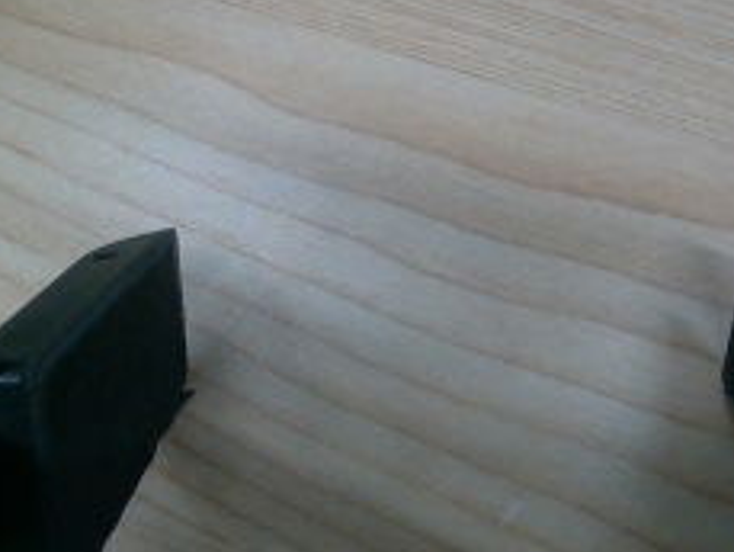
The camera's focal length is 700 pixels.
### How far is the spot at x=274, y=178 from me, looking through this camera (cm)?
11.8 centimetres

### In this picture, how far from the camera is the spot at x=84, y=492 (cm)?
6.9 centimetres

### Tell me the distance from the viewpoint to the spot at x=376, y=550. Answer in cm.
9.3 centimetres

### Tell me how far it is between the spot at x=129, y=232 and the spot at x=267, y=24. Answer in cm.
4.9 centimetres

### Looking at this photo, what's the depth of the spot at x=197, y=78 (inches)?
5.0 inches

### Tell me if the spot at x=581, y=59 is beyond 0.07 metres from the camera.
Yes

